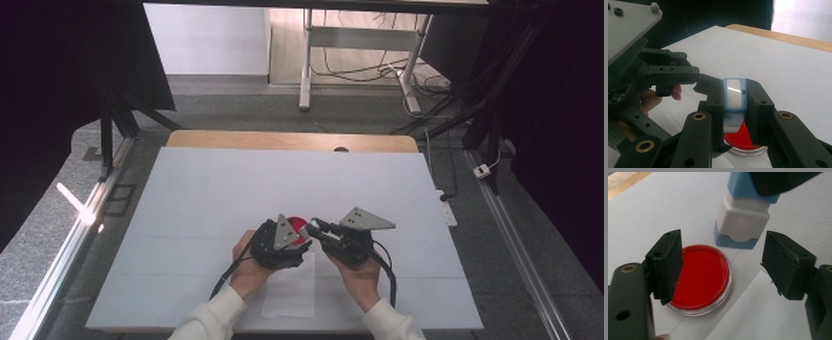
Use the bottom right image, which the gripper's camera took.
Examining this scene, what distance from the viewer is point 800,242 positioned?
181 millimetres

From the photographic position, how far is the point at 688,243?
20.5 cm

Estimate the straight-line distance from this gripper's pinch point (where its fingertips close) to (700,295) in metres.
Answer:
0.061

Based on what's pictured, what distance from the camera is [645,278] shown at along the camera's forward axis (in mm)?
73

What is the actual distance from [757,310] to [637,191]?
32.2 cm

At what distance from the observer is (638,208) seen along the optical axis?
270mm

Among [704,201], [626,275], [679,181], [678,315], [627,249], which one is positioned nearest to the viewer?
[626,275]

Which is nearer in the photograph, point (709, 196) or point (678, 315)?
point (678, 315)

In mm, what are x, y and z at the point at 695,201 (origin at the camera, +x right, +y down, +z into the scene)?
(-42, -92, 256)

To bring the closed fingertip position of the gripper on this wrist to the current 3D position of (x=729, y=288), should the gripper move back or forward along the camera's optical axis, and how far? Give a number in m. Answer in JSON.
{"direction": "forward", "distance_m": 0.048}

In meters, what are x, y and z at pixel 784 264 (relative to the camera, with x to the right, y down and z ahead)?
(0.035, 0.004, 0.086)

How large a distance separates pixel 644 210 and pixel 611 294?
0.243 meters

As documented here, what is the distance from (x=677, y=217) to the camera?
240 mm

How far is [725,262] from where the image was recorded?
16.2cm

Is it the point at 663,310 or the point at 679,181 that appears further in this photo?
the point at 679,181

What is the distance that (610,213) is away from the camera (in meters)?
0.274

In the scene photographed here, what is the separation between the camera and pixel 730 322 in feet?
0.466

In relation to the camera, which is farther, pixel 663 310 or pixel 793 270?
pixel 663 310

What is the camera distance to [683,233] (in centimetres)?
21.7

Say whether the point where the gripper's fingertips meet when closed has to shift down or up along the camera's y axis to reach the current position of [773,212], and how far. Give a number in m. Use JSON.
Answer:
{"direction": "up", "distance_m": 0.056}

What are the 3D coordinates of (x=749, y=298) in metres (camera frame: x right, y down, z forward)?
(0.029, 0.043, 0.152)

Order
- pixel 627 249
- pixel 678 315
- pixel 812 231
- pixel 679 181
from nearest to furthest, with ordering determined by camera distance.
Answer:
pixel 678 315
pixel 812 231
pixel 627 249
pixel 679 181

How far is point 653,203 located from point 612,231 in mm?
85

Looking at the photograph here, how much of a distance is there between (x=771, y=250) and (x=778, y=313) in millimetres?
73

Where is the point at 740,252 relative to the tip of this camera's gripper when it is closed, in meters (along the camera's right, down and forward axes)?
(0.025, 0.001, 0.077)

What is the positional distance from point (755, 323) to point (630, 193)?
1.100 feet

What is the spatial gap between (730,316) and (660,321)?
70 millimetres
